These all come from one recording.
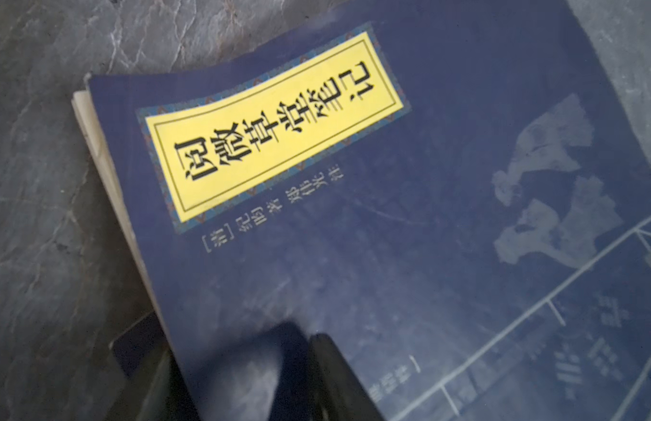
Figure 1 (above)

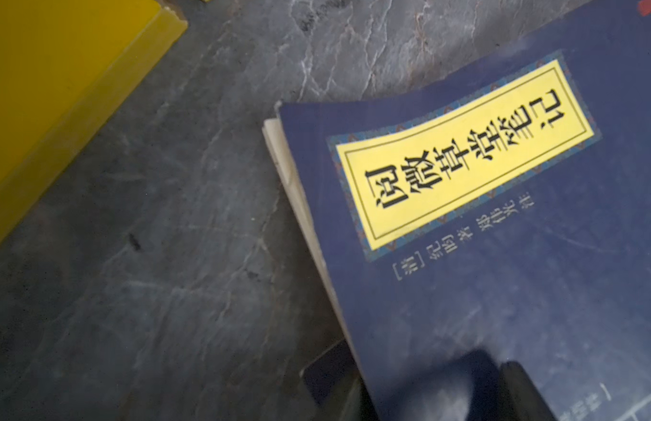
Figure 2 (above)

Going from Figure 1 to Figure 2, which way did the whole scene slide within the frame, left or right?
right
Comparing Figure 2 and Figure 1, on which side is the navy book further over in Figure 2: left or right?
right
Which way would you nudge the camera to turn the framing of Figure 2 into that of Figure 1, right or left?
right
